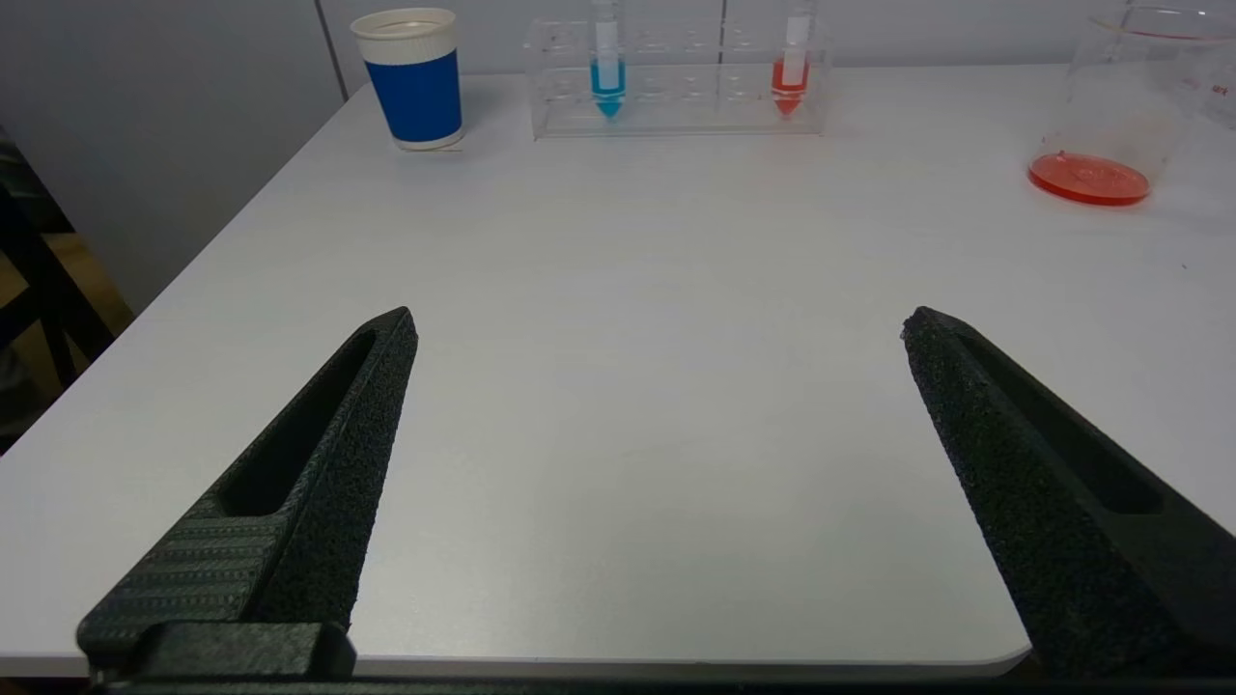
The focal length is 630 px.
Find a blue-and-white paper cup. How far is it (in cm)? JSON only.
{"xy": [406, 37], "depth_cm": 44.6}
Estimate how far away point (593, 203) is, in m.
0.434
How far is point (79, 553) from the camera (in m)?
0.237
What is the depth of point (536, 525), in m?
0.241
